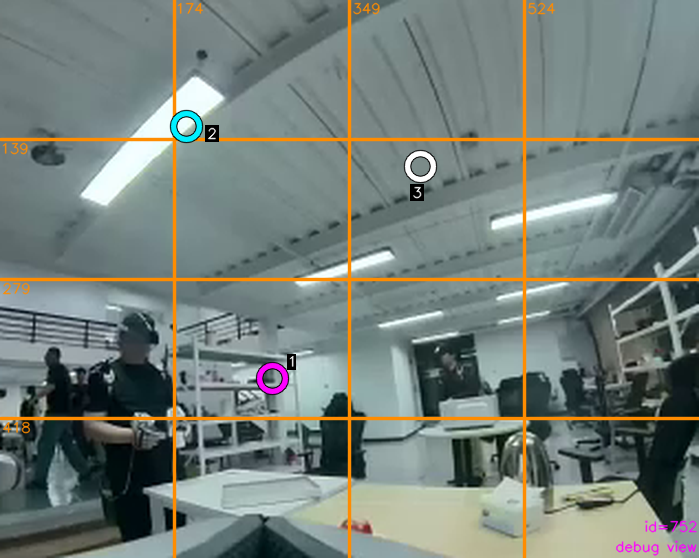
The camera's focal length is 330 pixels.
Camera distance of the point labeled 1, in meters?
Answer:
4.93 m
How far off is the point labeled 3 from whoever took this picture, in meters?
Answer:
2.85 m
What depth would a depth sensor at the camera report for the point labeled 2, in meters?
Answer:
1.52 m
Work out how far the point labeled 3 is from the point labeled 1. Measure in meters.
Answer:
3.68 m
